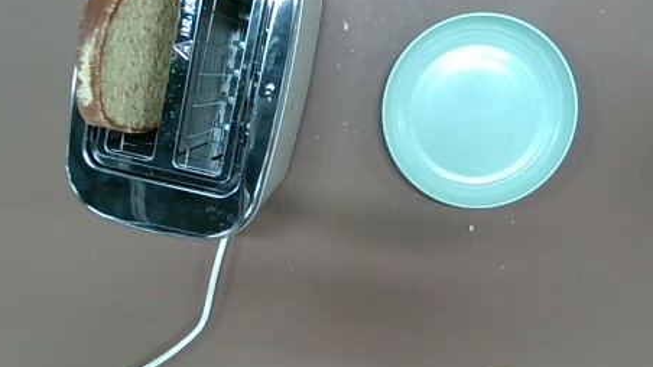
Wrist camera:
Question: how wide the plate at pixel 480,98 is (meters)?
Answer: around 0.199 m

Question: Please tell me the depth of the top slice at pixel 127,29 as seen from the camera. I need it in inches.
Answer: around 14.6 in

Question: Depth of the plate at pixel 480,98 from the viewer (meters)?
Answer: around 0.584 m

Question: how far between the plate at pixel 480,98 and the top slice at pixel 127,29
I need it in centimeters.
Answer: around 35.2 cm

